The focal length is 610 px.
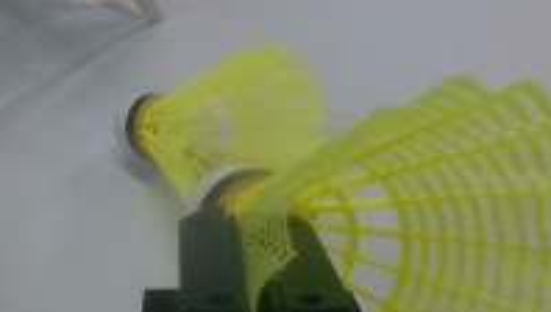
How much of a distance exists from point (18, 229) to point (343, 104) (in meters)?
0.143

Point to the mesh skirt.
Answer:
(443,232)

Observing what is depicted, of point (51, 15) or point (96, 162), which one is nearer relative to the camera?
point (96, 162)

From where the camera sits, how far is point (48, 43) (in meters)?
0.325

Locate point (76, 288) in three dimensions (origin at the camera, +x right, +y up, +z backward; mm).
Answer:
(-70, -46, -202)

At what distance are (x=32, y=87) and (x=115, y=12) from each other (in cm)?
7.0

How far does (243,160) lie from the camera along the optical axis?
0.227m

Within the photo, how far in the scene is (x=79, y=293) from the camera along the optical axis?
0.657ft

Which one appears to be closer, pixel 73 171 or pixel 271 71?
pixel 271 71

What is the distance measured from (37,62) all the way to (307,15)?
0.467 ft

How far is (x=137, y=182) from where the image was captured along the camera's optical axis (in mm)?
239

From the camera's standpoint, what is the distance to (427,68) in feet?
0.899

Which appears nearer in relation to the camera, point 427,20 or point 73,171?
point 73,171

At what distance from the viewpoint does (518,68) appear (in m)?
0.267

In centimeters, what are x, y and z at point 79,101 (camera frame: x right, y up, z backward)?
(-9.4, 2.6, -28.5)

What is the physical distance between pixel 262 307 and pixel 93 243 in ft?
0.479

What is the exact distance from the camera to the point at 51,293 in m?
0.201

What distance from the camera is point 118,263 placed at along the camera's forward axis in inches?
8.24
